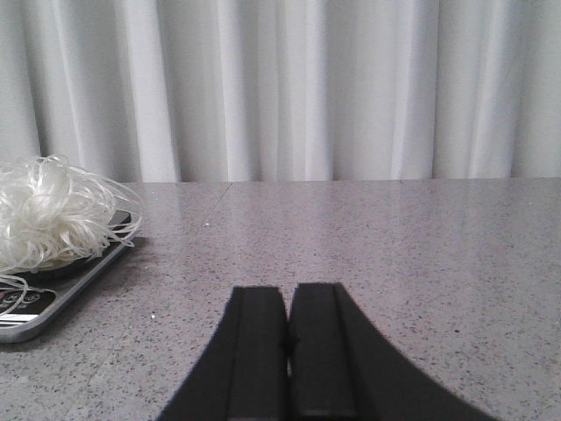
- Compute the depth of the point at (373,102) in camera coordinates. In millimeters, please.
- 692 millimeters.
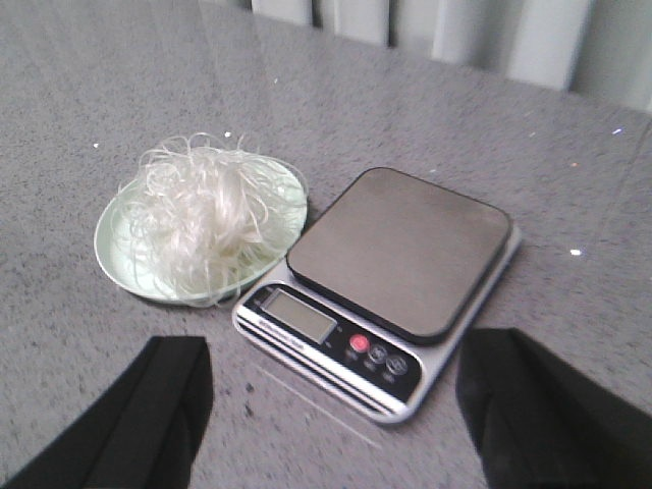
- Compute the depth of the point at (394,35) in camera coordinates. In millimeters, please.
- 694 millimeters.
